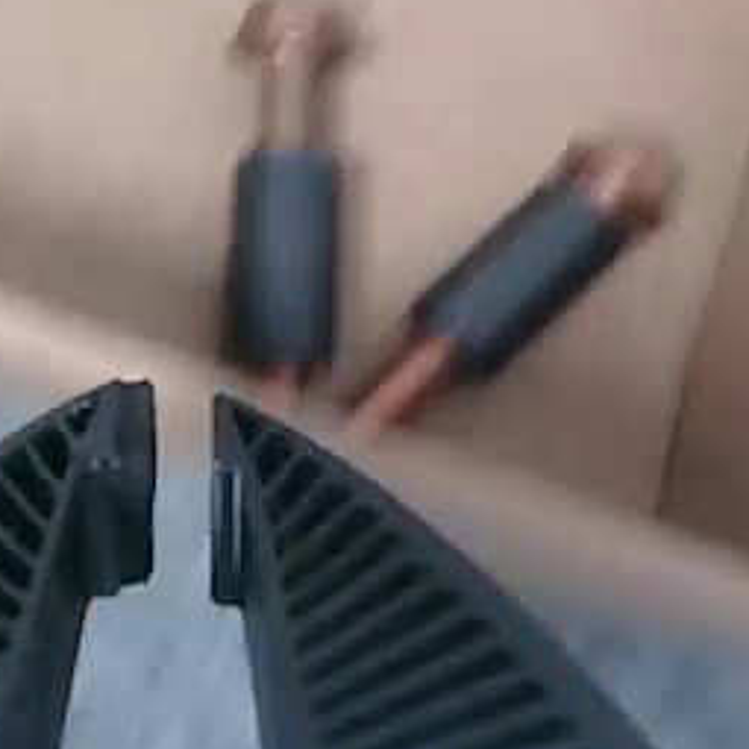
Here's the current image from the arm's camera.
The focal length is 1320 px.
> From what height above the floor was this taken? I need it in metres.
0.215
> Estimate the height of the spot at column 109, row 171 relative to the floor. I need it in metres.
0.000
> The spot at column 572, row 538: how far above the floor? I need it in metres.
0.070
